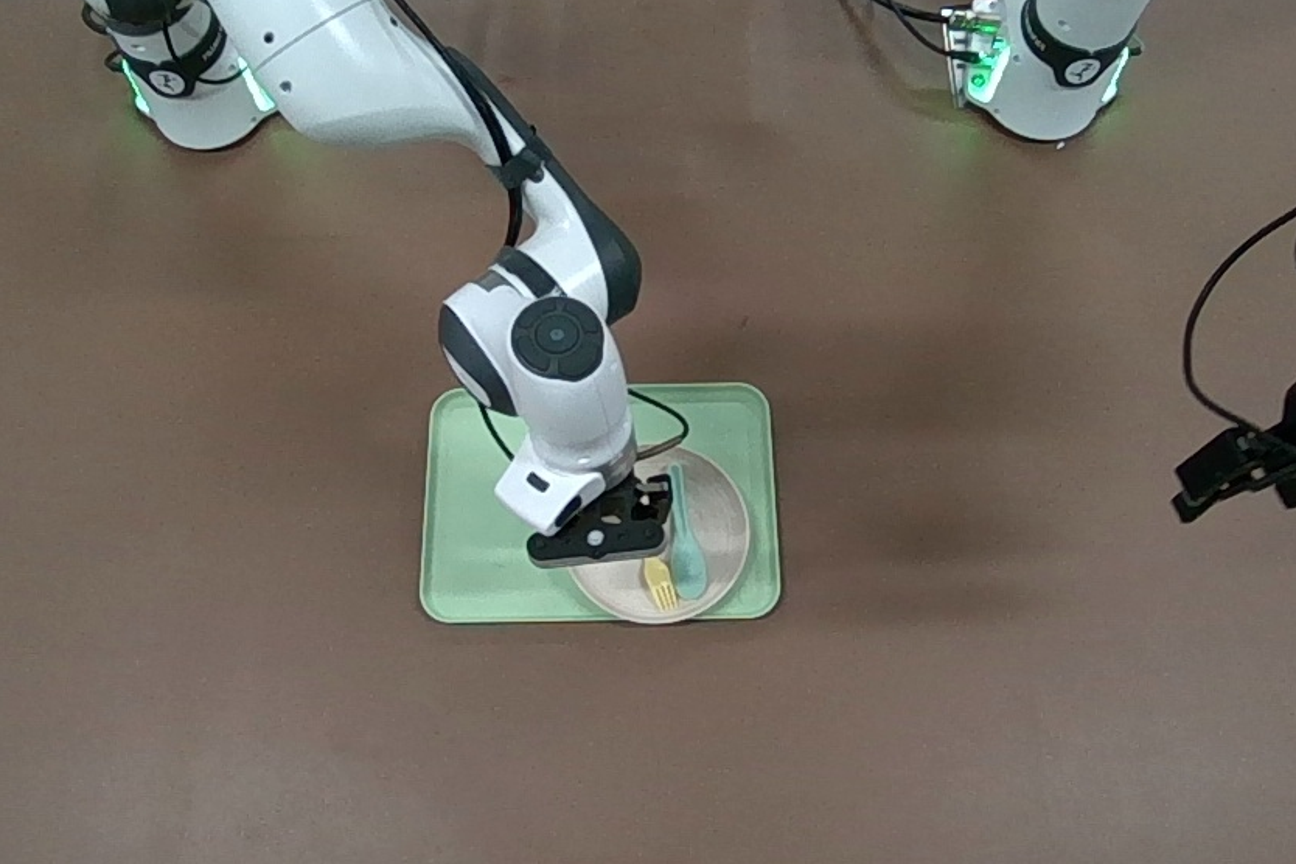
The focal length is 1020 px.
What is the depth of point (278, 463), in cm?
115.2
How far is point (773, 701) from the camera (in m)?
1.05
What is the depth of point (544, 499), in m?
0.86
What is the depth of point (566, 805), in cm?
101.5
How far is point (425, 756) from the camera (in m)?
1.04
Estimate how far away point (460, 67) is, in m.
0.77
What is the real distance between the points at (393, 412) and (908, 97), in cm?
76.7
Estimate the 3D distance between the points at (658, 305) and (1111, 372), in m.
0.53
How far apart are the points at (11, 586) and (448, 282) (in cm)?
58.5
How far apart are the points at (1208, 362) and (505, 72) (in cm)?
92.4
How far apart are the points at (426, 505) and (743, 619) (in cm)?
36.5
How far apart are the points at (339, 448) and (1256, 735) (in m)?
1.01
